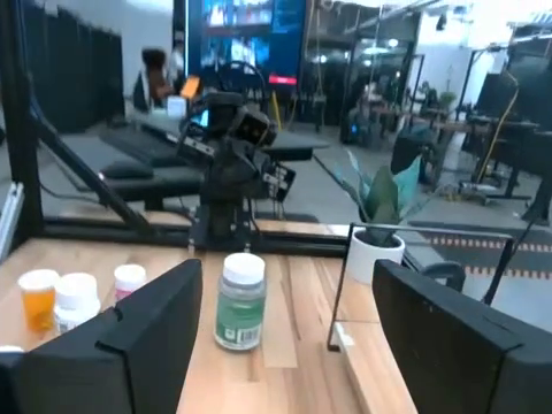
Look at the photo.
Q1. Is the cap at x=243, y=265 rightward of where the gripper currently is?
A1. no

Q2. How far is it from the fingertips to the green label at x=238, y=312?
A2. 14.0in

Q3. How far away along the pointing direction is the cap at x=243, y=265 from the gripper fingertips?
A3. 11.9in

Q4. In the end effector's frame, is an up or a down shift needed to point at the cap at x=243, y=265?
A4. down

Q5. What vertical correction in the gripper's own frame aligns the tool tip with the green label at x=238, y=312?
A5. down: 8.6in

